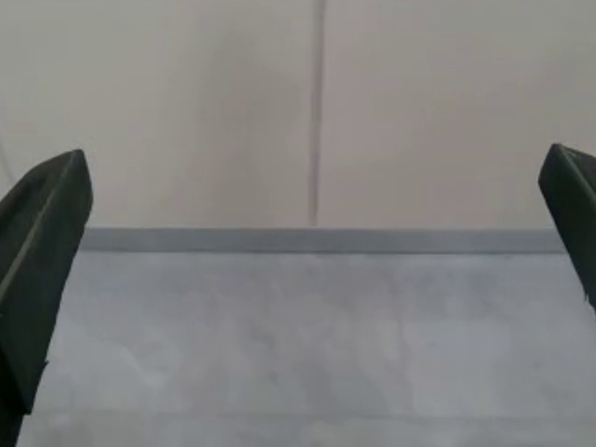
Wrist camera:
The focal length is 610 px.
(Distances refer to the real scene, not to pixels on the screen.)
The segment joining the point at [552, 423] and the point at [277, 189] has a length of 462 millimetres.
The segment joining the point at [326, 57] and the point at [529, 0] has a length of 219 millimetres.
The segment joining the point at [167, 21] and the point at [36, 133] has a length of 246 millimetres.
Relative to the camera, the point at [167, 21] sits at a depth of 644 millimetres.
